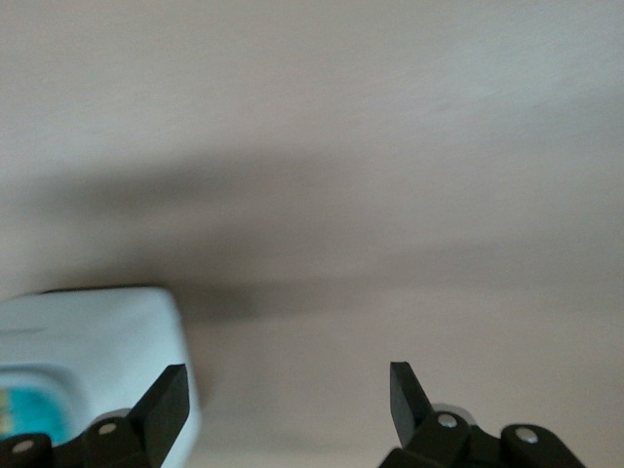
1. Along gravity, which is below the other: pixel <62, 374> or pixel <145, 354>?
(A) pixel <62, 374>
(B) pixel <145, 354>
(B)
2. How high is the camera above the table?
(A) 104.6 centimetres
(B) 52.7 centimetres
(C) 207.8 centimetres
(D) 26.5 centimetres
(D)
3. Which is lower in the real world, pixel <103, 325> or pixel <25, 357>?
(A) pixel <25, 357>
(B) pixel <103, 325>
(B)
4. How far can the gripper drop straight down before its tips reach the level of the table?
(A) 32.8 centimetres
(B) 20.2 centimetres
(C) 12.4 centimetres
(C)
